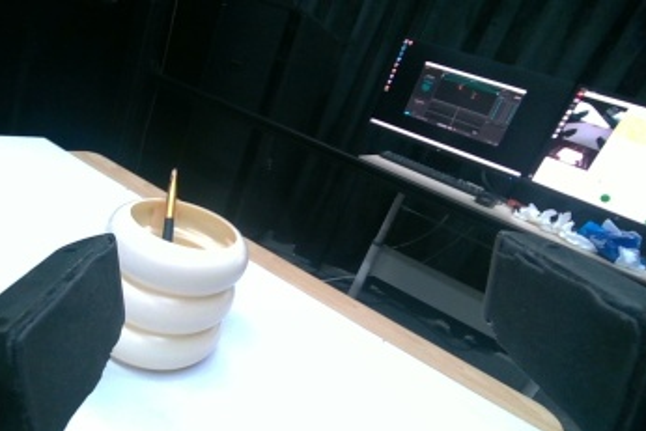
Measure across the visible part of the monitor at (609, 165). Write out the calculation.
True span ≈ 34.2 cm
Edge pixels: (597, 205), (630, 102)
Span in pixels = √((630 − 597)² + (205 − 102)²) = 108 px
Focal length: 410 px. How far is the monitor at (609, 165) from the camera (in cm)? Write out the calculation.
Distance = focal length × true span / span in pixels = 410 × 34.2 / 108 = 129.8 cm
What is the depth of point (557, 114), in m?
1.391
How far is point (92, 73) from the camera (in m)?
1.529
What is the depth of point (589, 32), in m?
1.622
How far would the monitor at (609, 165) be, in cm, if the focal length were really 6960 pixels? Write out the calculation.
Distance = focal length × true span / span in pixels = 6960 × 34.2 / 108 = 2204.0 cm
